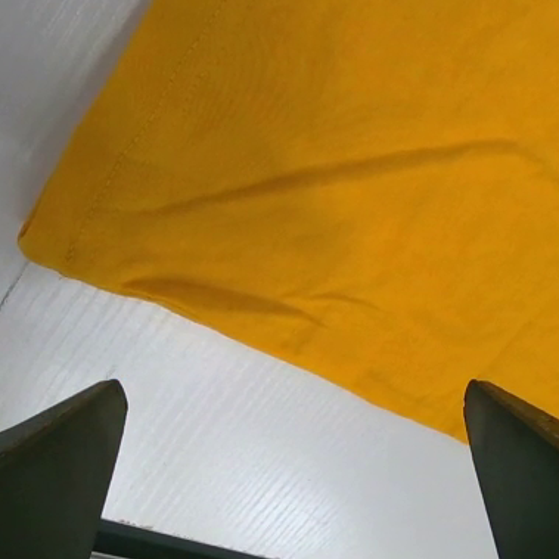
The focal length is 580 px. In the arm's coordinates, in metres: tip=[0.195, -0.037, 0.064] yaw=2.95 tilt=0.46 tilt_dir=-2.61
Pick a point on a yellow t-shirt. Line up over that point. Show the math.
Yellow t-shirt: at (418, 179)
Spot straight below the gripper: (232, 288)
Gap right in the picture ~ 0.068 m
Gap up in the picture ~ 0.029 m
Picture right, in the arm's axes = (cos(yaw), sin(yaw)) = (cos(2.95), sin(2.95)) = (-0.982, 0.190)
Picture up, in the arm's axes = (-sin(yaw), cos(yaw)) = (-0.190, -0.982)
Move = gap right * picture right + gap up * picture up = 0.068 * (-0.982, 0.190) + 0.029 * (-0.190, -0.982) = (-0.072, -0.016) m
Target = tip + move = (0.195, -0.037) + (-0.072, -0.016) = (0.123, -0.053) m
Distance to move = sqrt((-0.072)**2 + (-0.016)**2) = 0.074 m
Already lined up (within 0.02 m)? 0.074 >= 0.02, so no
